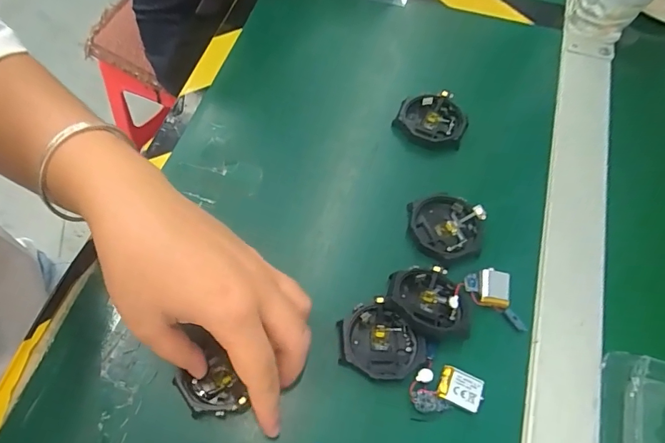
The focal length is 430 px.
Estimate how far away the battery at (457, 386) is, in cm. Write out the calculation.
Edges: (439, 378), (483, 399)
True size: about 2.9 cm
Apparent size = sqrt((483 - 439)^2 + (399 - 378)^2) = 49 px
Distance = focal length * true size / apparent size = 430 * 2.9 / 49 = 25.4 cm
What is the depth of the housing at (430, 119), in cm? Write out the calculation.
Edges: (392, 122), (468, 121)
True size: about 6.1 cm
Apparent size = sqrt((468 - 392)^2 + (122 - 121)^2) = 76 px
Distance = focal length * true size / apparent size = 430 * 6.1 / 76 = 34.5 cm
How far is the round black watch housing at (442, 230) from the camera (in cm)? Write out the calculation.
Edges: (407, 230), (483, 230)
True size: about 5.3 cm
Apparent size = 483 - 407 = 76 px
Distance = focal length * true size / apparent size = 430 * 5.3 / 76 = 30.0 cm
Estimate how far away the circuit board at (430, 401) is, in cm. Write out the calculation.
Edges: (410, 403), (448, 403)
True size: about 2.2 cm
Apparent size = 448 - 410 = 38 px
Distance = focal length * true size / apparent size = 430 * 2.2 / 38 = 24.9 cm
